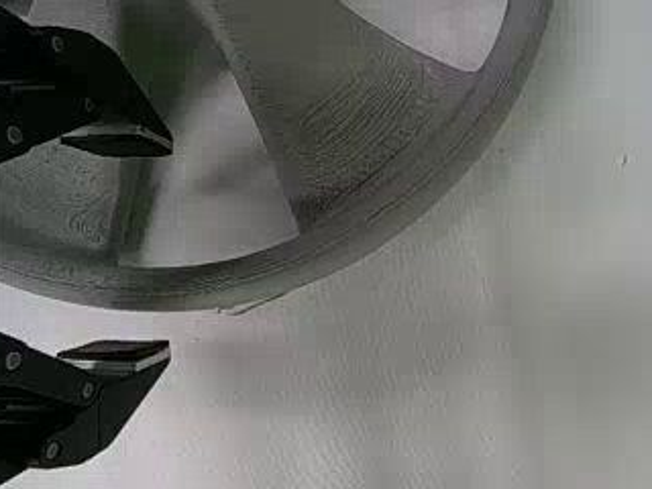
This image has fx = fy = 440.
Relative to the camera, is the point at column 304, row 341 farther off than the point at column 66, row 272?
yes
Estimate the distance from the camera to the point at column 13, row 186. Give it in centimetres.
Looks like 17.2 cm.
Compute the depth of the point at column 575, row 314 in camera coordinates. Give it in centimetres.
I'd say 17.8 cm.
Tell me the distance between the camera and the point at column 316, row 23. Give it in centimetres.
17.3 cm from the camera.
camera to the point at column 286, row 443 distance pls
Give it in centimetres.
The point at column 286, row 443 sits about 18.8 cm away.
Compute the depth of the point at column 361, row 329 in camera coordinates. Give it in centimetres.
The point at column 361, row 329 sits about 18.8 cm away.
